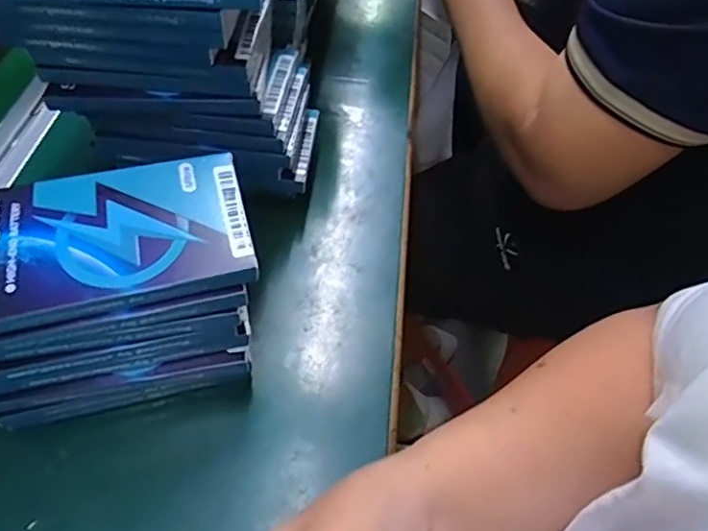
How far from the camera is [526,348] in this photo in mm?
694

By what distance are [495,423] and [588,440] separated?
0.137 feet

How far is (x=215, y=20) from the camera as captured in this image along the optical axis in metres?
0.293

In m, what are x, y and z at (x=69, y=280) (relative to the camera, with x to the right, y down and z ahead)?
(-0.129, 0.006, 0.260)

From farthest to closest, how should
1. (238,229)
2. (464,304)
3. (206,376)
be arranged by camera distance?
1. (464,304)
2. (206,376)
3. (238,229)

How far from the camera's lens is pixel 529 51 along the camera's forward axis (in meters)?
0.448

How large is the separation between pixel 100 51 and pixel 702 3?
1.164ft

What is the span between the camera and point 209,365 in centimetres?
31.7

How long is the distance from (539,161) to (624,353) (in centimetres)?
17.7

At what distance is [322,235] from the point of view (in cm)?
41.9

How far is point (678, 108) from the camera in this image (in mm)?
385

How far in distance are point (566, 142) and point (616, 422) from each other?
214 millimetres

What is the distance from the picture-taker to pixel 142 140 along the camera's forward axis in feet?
1.245

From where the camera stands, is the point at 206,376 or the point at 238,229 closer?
the point at 238,229

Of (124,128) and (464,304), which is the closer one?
(124,128)

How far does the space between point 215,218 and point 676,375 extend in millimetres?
218

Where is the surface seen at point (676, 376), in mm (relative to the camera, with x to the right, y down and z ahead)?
(134, 45, 250)

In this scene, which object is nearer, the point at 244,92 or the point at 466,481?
the point at 466,481

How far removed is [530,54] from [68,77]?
33.6cm

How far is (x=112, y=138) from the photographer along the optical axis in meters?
0.380

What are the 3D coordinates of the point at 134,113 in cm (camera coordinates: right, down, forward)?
(-14.2, -9.9, 36.2)

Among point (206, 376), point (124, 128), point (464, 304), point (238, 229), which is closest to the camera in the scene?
point (238, 229)

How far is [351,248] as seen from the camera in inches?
16.16
